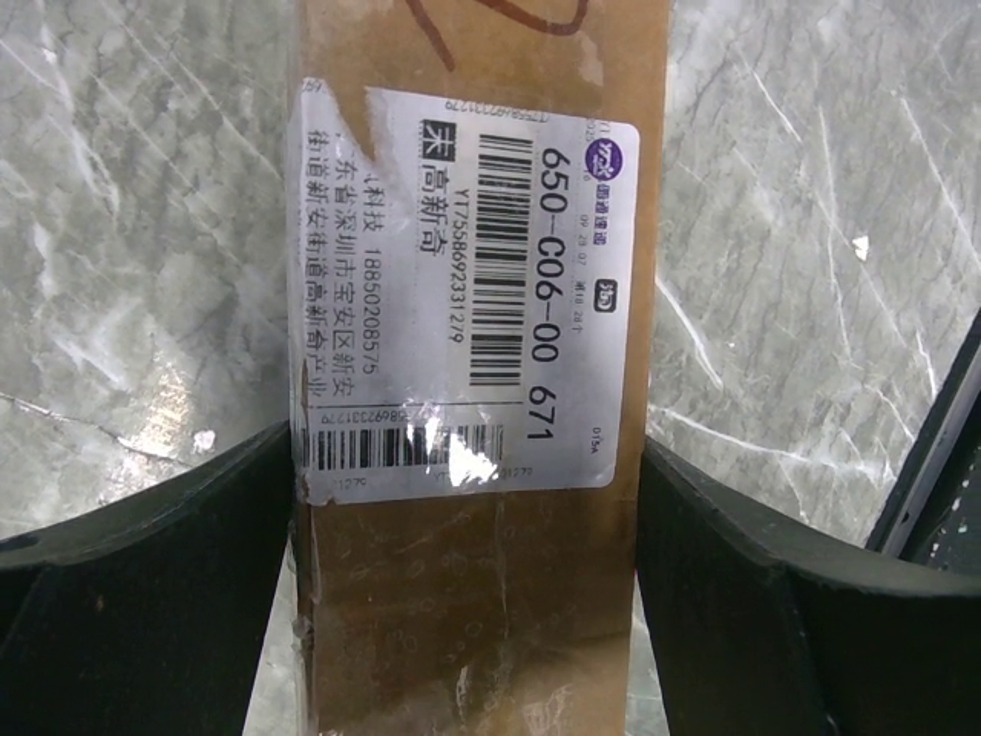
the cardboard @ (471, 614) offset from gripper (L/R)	3 millimeters right.
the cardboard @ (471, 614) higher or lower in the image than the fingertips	Lower.
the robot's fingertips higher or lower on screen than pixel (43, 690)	Higher.
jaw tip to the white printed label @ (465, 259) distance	54 millimeters.
